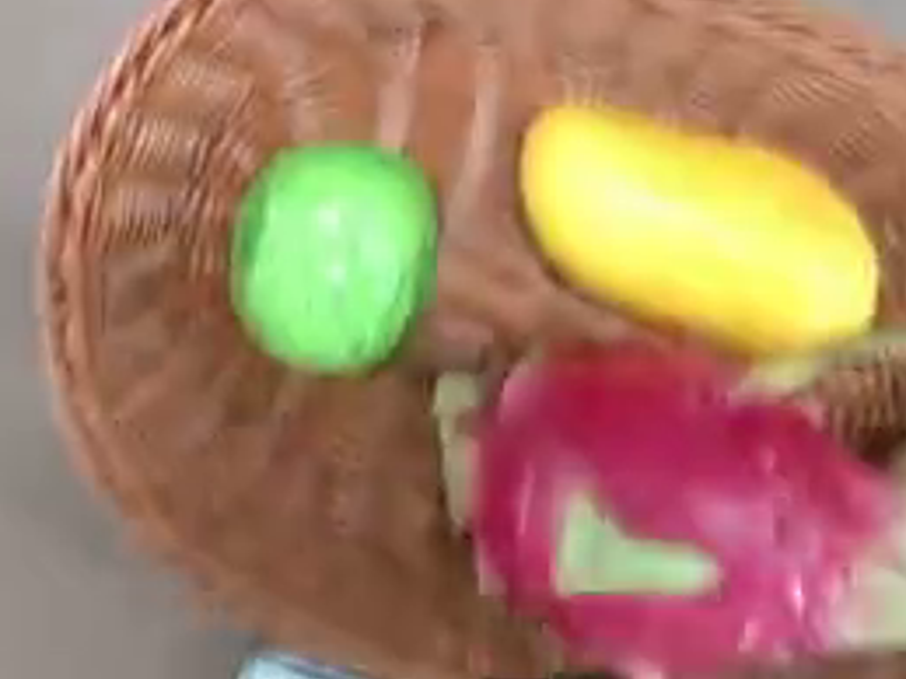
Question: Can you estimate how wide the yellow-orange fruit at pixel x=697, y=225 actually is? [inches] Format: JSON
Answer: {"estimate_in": 2.4}

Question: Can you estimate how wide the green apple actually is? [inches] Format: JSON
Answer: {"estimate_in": 2.5}

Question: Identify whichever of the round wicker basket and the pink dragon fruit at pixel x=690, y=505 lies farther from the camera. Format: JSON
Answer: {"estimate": "round wicker basket"}

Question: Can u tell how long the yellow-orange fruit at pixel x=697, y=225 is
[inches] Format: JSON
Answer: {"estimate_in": 4.5}

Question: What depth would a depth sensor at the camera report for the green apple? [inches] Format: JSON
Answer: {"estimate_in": 16.2}

